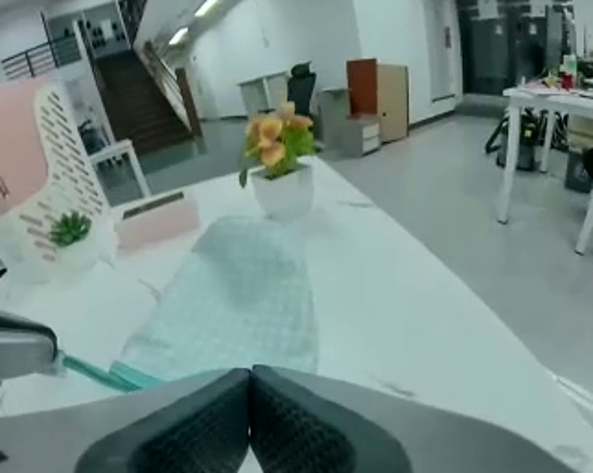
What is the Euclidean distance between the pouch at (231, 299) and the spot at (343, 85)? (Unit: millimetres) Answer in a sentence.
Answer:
The estimated distance from the spot at (343, 85) to the pouch at (231, 299) is 3480 millimetres.
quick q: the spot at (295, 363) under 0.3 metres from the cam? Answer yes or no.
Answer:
yes
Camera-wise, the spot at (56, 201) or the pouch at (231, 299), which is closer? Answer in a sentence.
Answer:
Checking the spot at (56, 201) against the pouch at (231, 299), the one with less depth is the pouch at (231, 299).
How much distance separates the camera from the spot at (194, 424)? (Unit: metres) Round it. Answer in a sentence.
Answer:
In camera coordinates, the spot at (194, 424) has a depth of 0.07 metres.
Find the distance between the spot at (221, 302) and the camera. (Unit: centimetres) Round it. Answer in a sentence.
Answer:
The camera is separated from the spot at (221, 302) by 23 centimetres.
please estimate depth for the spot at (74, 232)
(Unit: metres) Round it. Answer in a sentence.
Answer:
Measured from the camera, the spot at (74, 232) is 0.34 metres away.
